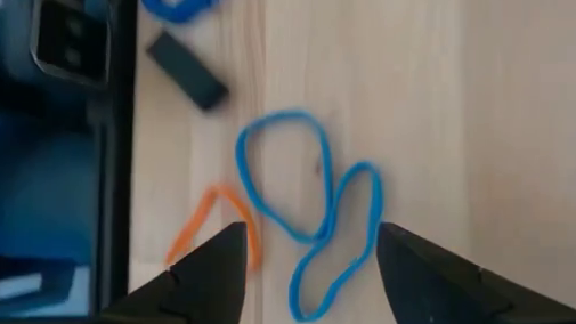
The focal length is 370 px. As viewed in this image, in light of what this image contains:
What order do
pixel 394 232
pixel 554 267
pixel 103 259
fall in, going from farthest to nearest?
pixel 103 259 → pixel 554 267 → pixel 394 232

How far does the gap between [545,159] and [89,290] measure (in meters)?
0.26

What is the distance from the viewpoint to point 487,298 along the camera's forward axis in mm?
64

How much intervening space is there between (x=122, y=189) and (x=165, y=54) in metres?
0.09

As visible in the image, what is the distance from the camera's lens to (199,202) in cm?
20.6

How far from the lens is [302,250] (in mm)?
179

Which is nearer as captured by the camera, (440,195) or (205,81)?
(440,195)

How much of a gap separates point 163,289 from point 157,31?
0.20 meters

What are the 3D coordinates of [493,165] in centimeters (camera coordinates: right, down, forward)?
(8.2, 0.2, 15.0)

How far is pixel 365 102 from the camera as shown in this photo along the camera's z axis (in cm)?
17.3

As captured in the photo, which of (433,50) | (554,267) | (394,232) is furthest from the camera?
(433,50)

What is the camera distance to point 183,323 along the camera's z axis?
0.05m

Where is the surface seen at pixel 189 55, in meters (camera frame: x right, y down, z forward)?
(-0.054, -0.058, 0.204)

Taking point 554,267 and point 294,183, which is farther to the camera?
point 294,183

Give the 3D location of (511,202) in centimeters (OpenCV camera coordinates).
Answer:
(8.8, 1.6, 14.6)

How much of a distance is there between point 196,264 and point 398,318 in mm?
53

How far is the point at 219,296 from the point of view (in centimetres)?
7.3

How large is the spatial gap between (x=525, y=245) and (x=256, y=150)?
0.413 feet

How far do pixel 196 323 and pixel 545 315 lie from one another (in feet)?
0.18

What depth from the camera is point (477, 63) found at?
156mm

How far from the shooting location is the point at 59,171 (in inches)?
9.81

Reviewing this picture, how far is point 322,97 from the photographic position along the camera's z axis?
18.2 cm
